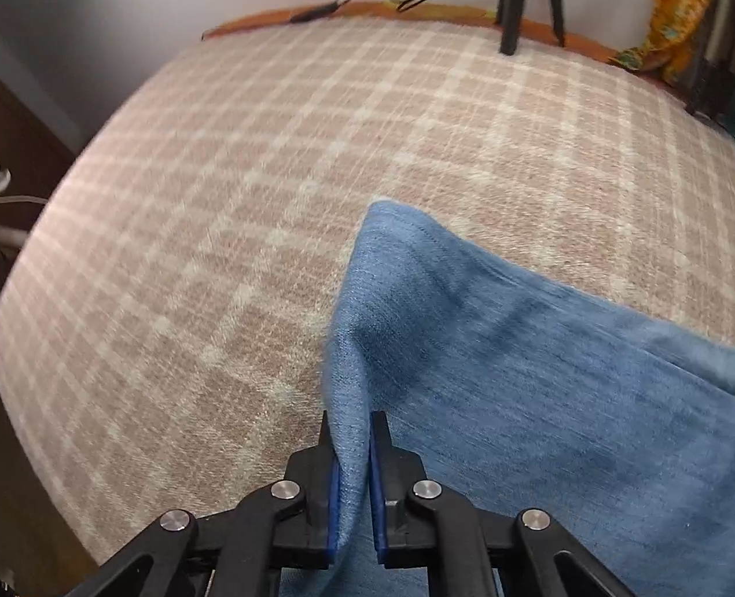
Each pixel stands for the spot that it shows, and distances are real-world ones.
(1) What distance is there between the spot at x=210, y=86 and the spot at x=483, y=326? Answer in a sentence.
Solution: Measured point to point, the spot at x=210, y=86 and the spot at x=483, y=326 are 0.375 m apart.
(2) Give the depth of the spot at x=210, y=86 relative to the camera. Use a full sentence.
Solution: The camera's distance to the spot at x=210, y=86 comes out to 0.325 m.
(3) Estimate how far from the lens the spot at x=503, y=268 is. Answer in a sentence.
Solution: The z-distance from the camera to the spot at x=503, y=268 is 0.165 m.
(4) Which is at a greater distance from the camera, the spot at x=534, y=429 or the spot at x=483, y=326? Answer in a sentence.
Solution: Checking the spot at x=534, y=429 against the spot at x=483, y=326, the farther from the camera turns out to be the spot at x=483, y=326.
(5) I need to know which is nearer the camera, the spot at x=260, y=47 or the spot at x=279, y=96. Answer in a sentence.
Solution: For the spot at x=260, y=47 versus the spot at x=279, y=96, closer to the camera is the spot at x=279, y=96.
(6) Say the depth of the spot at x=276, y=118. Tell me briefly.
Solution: The spot at x=276, y=118 is at a depth of 0.266 m.
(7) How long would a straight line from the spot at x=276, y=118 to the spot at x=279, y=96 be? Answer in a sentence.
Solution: The Euclidean distance from the spot at x=276, y=118 to the spot at x=279, y=96 measures 0.036 m.
